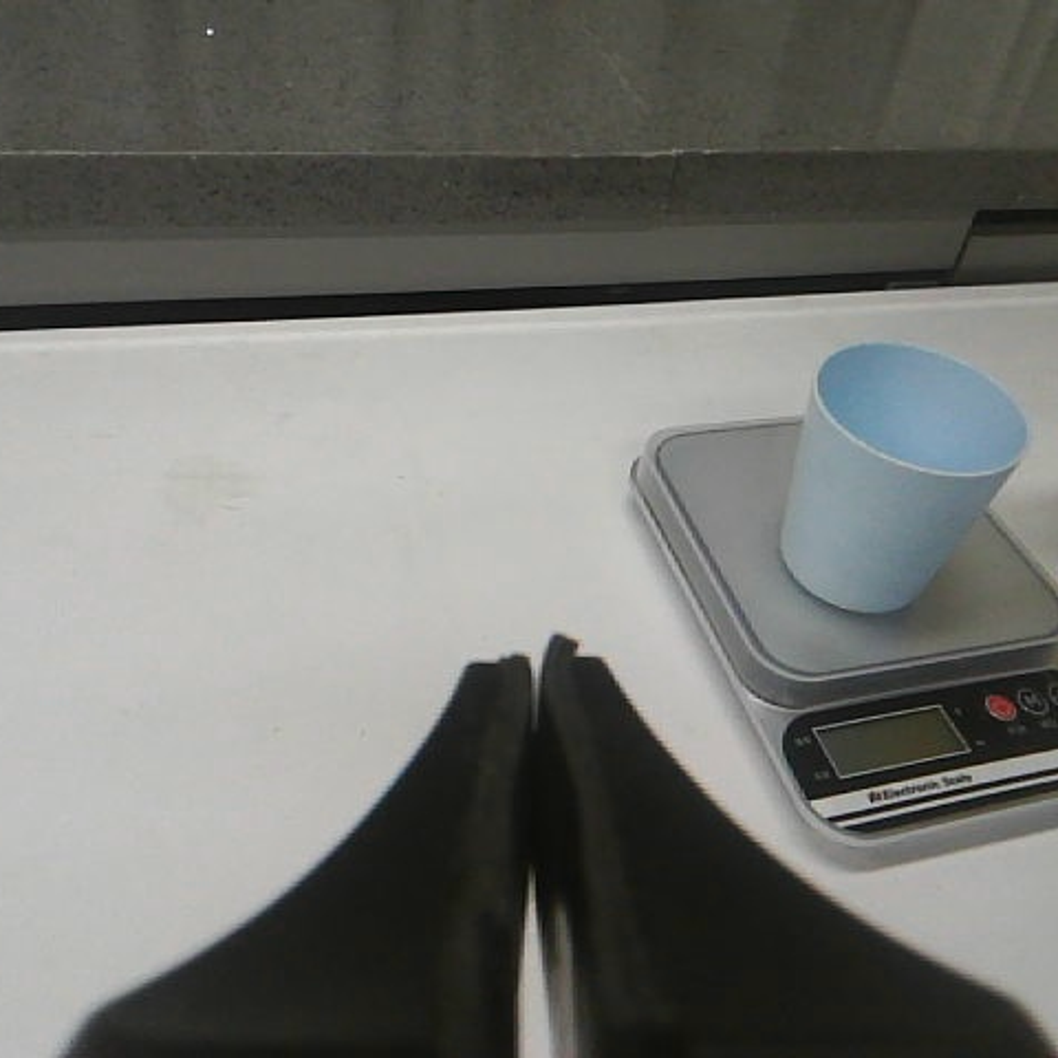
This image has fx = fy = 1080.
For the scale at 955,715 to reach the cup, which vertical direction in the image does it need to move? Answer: Up
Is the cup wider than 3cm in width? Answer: Yep
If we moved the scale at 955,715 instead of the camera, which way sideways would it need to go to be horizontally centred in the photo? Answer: Left
